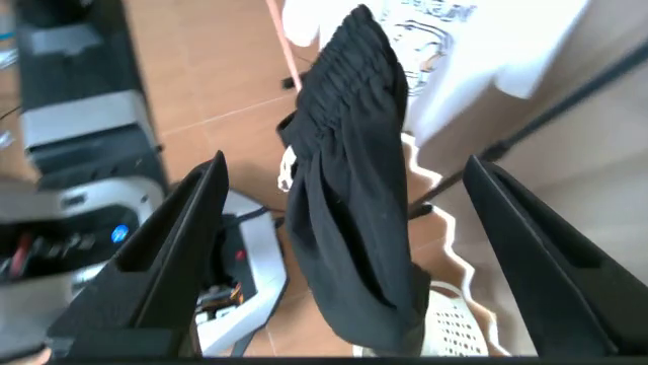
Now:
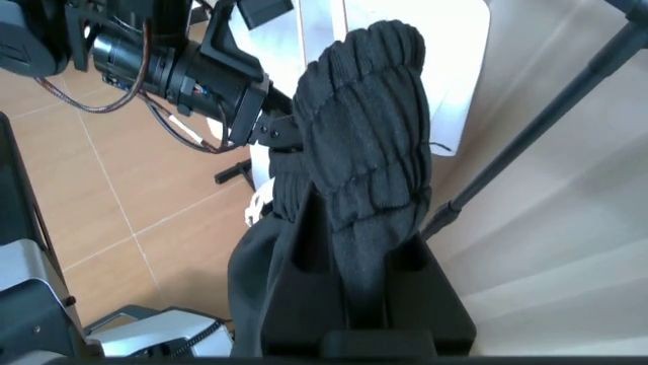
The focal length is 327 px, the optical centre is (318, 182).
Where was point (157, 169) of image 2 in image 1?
[231, 64]
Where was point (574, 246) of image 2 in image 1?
[626, 215]
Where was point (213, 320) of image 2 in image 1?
[260, 206]
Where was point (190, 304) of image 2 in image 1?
[244, 191]
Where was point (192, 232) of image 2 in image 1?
[255, 129]
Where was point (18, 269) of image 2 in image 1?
[126, 112]
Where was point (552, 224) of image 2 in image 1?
[611, 189]
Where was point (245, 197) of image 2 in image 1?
hidden
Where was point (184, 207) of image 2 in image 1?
[251, 104]
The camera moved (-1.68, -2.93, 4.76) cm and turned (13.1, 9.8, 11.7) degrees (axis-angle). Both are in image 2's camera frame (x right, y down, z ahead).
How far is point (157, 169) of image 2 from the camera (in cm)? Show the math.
Match in image 1: (231, 64)
Lens distortion: small
With the camera's turn undone = (231, 64) rotated by (-13.1, -9.8, -11.7) degrees = (158, 164)
Disparity in y = 164 - 169 = -5 px, too small to triangulate
Depth by eye ≈ 140.2 cm
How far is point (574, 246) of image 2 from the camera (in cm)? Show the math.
Match in image 1: (626, 215)
Lens distortion: too large to triangulate
Depth by eye ≈ 65.9 cm
